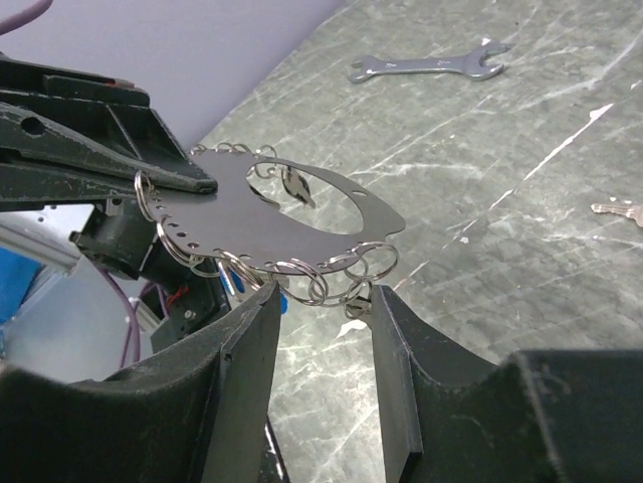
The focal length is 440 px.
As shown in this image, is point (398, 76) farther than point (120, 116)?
Yes

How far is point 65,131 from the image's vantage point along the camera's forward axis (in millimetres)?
200

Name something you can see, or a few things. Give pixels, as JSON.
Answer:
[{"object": "keyring", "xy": [271, 216]}]

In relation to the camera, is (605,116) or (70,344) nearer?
(605,116)

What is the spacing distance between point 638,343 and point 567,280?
6.4 centimetres

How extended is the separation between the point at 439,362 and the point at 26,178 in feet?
0.684

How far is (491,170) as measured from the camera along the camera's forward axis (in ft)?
1.351

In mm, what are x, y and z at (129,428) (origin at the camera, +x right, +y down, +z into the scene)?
(-22, 21, 50)

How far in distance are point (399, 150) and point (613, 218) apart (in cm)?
23.4

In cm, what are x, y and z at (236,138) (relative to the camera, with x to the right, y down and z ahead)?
(-13.8, -16.8, 71.8)

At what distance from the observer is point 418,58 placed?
545mm

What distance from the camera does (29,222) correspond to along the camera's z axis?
760 millimetres

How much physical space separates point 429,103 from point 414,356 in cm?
47.1

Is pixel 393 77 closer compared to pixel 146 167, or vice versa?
pixel 146 167

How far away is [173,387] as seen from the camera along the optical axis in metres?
0.063

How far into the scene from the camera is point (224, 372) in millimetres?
81

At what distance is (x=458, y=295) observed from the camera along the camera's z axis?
374mm

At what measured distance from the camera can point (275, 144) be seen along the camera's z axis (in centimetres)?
64.5
